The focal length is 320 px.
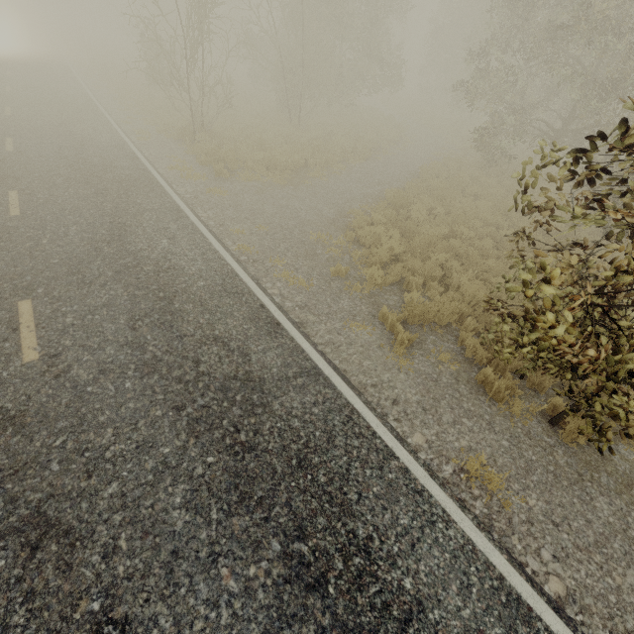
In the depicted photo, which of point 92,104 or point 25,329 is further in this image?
point 92,104

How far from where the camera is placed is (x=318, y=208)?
1094 centimetres

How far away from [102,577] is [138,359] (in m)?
2.63

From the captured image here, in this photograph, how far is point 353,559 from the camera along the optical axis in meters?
3.24

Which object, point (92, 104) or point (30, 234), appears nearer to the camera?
point (30, 234)

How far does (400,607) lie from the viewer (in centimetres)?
301

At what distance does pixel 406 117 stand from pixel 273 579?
34880mm

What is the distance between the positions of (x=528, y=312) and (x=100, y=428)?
16.3 feet

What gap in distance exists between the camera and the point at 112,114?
52.5 ft

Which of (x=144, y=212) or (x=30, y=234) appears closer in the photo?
(x=30, y=234)

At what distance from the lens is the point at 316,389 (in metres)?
4.81

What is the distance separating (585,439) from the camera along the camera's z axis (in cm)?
473

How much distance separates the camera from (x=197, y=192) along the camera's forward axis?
33.4ft

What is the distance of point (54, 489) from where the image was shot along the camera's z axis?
10.9ft

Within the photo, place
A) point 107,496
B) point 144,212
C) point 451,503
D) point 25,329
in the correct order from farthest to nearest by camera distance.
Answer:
point 144,212, point 25,329, point 451,503, point 107,496

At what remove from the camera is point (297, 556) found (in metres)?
3.18

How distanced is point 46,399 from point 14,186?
7.59 m

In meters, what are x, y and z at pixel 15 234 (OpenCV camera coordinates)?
(-6.36, -1.74, 6.68)

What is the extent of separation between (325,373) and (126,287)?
13.2ft

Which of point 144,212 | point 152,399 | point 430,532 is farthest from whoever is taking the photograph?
point 144,212

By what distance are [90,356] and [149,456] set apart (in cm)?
195

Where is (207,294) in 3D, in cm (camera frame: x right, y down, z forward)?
(-211, -43, 611)

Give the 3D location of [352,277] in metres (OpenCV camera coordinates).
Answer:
(0.84, -0.94, 7.59)
